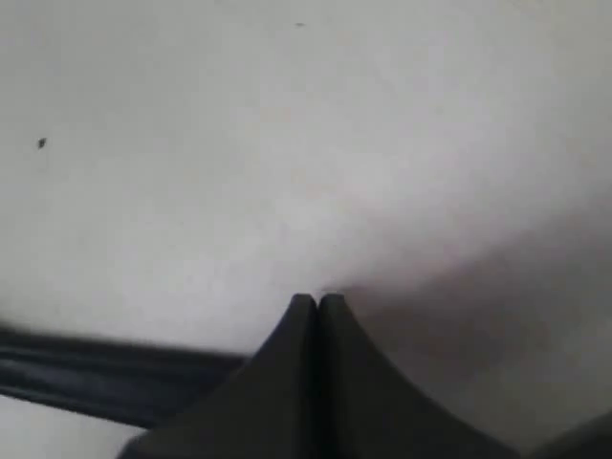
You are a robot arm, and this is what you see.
Measured from the camera, pixel (237, 322) is 5 inches away.
When pixel (530, 166) and pixel (18, 177) are compared by camera distance, the farther is pixel (18, 177).
The 3D distance between pixel (267, 195) and pixel (487, 163) comes to 2 inches.
Pixel (267, 195) sits 5 inches from the camera.
The distance from pixel (530, 166) to pixel (18, 177) is 6 inches.
